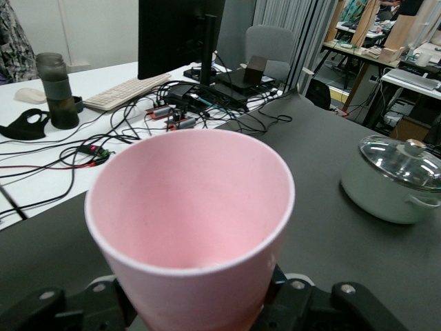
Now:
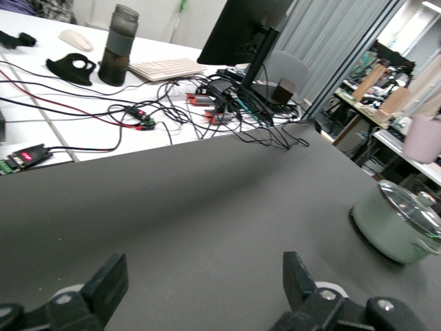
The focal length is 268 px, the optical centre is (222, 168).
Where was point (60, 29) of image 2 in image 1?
[14, 90]
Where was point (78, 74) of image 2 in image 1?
[31, 130]
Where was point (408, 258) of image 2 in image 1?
[408, 217]
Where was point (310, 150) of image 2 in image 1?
[292, 125]
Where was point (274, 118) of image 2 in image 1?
[250, 102]
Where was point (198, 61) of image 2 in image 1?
[139, 78]
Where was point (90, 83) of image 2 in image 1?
[44, 135]
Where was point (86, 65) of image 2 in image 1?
[41, 118]
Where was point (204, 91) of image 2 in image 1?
[162, 102]
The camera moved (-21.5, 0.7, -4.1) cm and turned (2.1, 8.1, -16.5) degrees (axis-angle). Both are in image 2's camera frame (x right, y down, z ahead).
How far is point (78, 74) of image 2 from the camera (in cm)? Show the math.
Match in image 1: (31, 130)
Lens distortion: small
With the camera's turn undone = (31, 130) rotated by (-2.1, -8.1, 16.5) degrees = (-10, 72)
Disparity in x = -10 - 78 = -88 px
Pixels from centre = -10 - 222 = -232 px
Depth = (focal length * move right - pixels from centre * move ahead) / disparity = (268 * (-21.5) - (-232) * (-4.1)) / (-88) = (-5762 - 951.2) / (-88) = -6713.2 / (-88) = 76.3 cm
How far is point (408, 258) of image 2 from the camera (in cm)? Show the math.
Match in image 1: (408, 217)
Lens distortion: small
With the camera's turn undone = (408, 217) rotated by (-2.1, -8.1, 16.5) degrees = (338, 265)
Disparity in x = 338 - 408 = -70 px
Pixels from centre = 338 - 222 = 116 px
Depth = (focal length * move right - pixels from centre * move ahead) / disparity = (268 * (-21.5) - 116 * (-4.1)) / (-70) = (-5762 - (-475.6)) / (-70) = -5286.4 / (-70) = 75.5 cm
